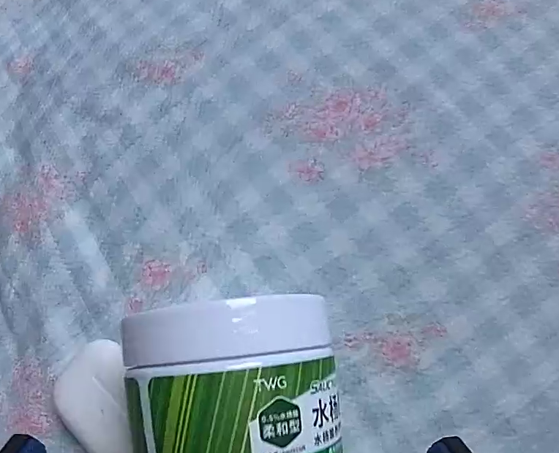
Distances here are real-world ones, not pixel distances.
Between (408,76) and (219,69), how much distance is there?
0.277ft

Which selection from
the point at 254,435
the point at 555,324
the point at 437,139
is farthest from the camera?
the point at 437,139

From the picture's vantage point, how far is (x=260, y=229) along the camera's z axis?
0.177 meters

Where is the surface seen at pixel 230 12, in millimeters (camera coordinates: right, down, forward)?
(-22, -110, 207)

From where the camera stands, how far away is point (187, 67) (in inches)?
8.02

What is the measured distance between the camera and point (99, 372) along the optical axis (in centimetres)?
16.2

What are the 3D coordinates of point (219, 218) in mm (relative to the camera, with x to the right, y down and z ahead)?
(-24, -3, 181)

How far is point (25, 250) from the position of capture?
19.9 cm

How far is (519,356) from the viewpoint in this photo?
14.6 cm

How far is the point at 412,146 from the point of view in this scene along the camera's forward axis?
17.4 centimetres

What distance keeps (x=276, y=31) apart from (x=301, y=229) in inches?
3.88

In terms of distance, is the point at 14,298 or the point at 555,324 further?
the point at 14,298

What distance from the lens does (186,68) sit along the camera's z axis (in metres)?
0.204

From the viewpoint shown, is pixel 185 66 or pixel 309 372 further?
pixel 185 66

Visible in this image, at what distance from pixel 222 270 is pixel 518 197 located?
0.123 m

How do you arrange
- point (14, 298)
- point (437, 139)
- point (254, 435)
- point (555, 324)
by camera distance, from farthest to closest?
point (14, 298)
point (437, 139)
point (555, 324)
point (254, 435)

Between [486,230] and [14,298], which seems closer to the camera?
[486,230]

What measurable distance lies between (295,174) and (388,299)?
0.199ft

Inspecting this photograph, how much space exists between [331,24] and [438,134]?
72 mm

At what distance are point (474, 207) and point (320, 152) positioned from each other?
65 millimetres

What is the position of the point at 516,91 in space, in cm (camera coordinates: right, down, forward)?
(10.4, -6.3, 17.1)

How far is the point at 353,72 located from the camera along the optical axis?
187 mm

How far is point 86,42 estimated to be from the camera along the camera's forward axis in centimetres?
22.4
